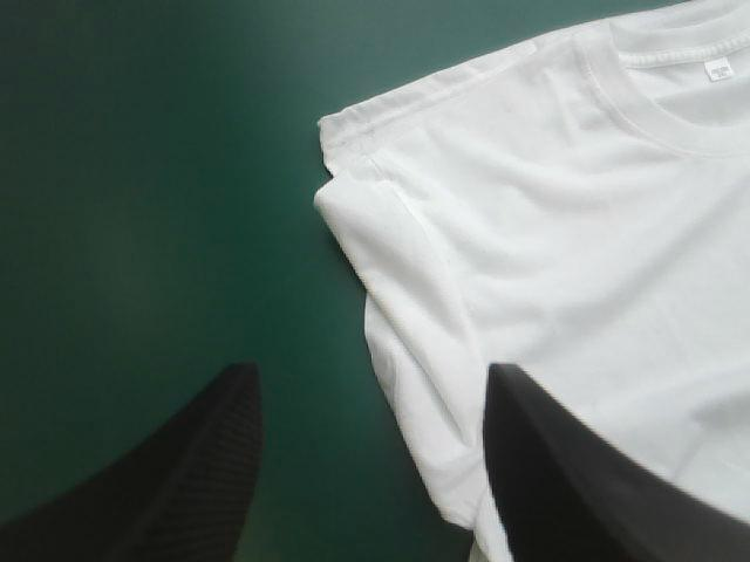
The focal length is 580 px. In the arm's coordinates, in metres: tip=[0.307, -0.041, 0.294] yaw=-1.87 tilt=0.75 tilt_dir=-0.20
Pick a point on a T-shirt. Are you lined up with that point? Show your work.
T-shirt: pixel (534, 207)
Spot straight below the gripper: (412, 453)
Error right in the picture ≈ 0.085 m
Error up in the picture ≈ 0.145 m
Picture right, in the arm's axes = (cos(yaw), sin(yaw)) = (cos(-1.87), sin(-1.87)) = (-0.295, -0.956)
Picture up, in the arm's axes = (-sin(yaw), cos(yaw)) = (0.956, -0.295)
Move = error right × picture right + error up × picture up = 0.085 × (-0.295, -0.956) + 0.145 × (0.956, -0.295) = (0.114, -0.124) m
New position = tip + move = (0.307, -0.041) + (0.114, -0.124) = (0.421, -0.165) m
Length of the move = √(0.114² + (-0.124)²) = 0.168 m
Lined up (within 0.02 m)? 0.168 ≥ 0.02, so no
